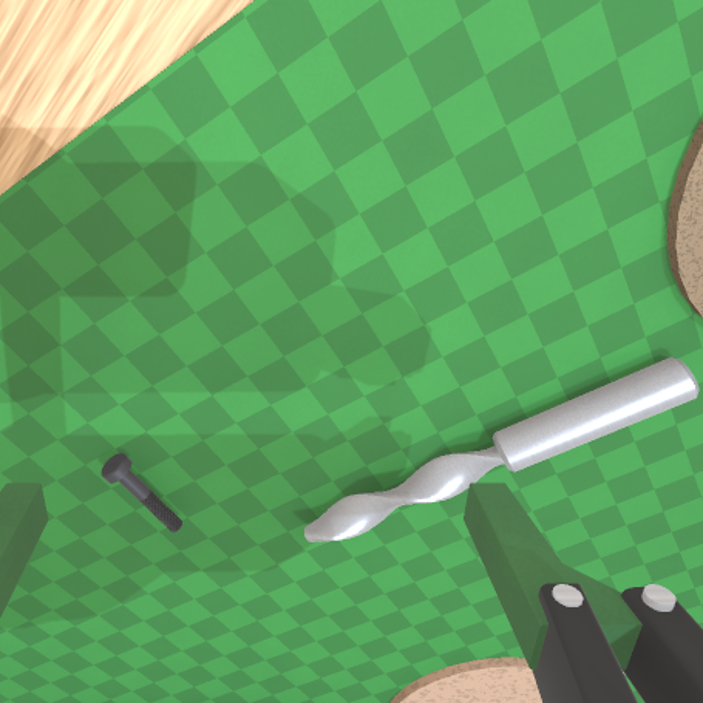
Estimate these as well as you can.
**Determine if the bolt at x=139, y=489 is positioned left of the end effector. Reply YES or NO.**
YES

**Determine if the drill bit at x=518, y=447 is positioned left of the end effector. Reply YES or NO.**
NO

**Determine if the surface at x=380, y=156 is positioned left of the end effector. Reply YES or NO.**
NO

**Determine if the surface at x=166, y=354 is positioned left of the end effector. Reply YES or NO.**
YES

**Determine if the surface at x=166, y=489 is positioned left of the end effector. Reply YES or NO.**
YES

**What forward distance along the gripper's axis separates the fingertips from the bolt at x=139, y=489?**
4.7cm

